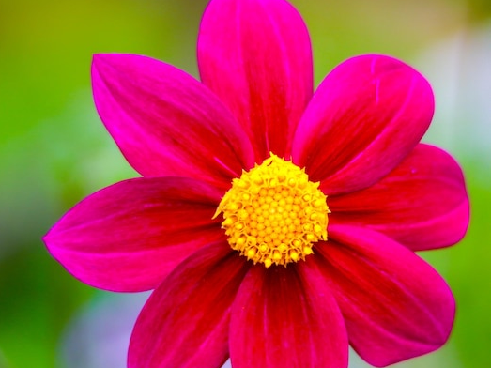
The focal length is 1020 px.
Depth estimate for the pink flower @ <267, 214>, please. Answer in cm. Roughly 16.1 cm.
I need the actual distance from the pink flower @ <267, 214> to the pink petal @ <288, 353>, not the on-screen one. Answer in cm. About 2.3 cm apart.
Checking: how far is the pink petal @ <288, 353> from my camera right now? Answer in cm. It's 16.5 cm away.
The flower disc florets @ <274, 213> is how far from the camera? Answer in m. 0.161 m or so.
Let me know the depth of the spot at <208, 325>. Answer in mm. Close to 166 mm.
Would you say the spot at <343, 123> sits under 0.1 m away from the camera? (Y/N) N
